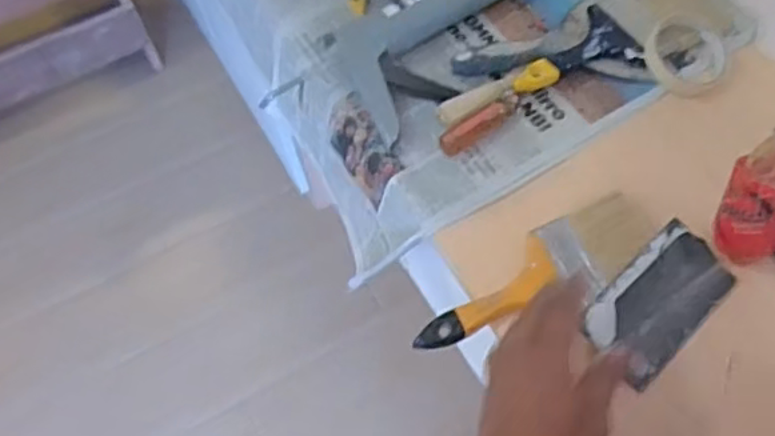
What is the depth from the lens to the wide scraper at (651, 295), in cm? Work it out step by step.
Edges: (705, 240), (597, 348)
Real size parallel to the image plane ≈ 13.1 cm
Size in the image = sqrt((705 - 597)^2 + (348 - 240)^2) = 153 px
Focal length ≈ 760 px
Distance = focal length * real size / size in the image = 760 * 13.1 / 153 = 65.1 cm
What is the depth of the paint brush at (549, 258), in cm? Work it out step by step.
Edges: (415, 338), (655, 227)
Real size parallel to the image plane ≈ 23.3 cm
Size in the image = sqrt((655 - 415)^2 + (338 - 227)^2) = 264 px
Distance = focal length * real size / size in the image = 760 * 23.3 / 264 = 67.1 cm
